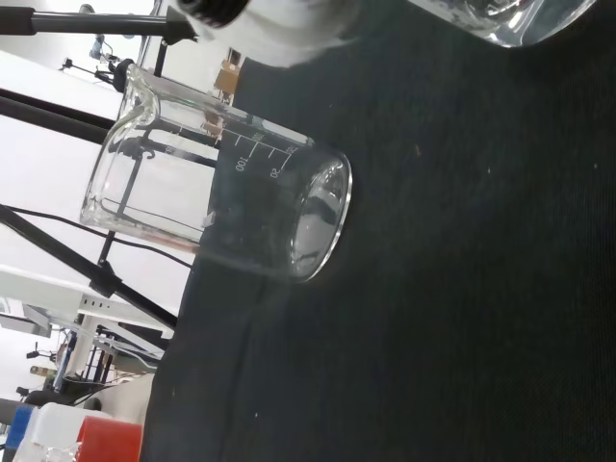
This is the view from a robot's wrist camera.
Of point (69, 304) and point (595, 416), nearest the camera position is point (595, 416).
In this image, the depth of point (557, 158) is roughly 13.9 cm.
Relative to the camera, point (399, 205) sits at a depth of 20.4 cm.
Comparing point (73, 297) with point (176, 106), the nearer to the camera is point (176, 106).
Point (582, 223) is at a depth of 12.6 cm.
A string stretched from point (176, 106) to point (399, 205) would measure 9.3 cm.
